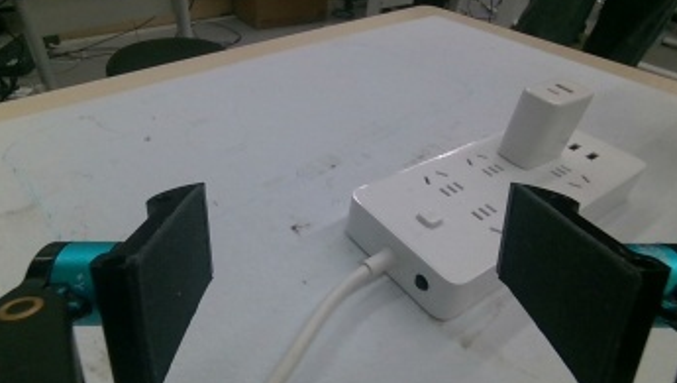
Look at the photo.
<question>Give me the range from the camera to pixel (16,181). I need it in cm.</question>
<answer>Depth: 27.8 cm.</answer>
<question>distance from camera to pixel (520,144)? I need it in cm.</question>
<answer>Depth: 29.3 cm.</answer>
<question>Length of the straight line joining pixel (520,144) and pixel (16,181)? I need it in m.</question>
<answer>About 0.342 m, straight-line.</answer>
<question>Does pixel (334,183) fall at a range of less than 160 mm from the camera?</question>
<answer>no</answer>
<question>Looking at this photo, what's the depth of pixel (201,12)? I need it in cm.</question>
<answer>Looks like 257.7 cm.</answer>
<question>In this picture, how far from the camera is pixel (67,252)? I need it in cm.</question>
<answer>Pixel (67,252) sits about 7.7 cm away.</answer>
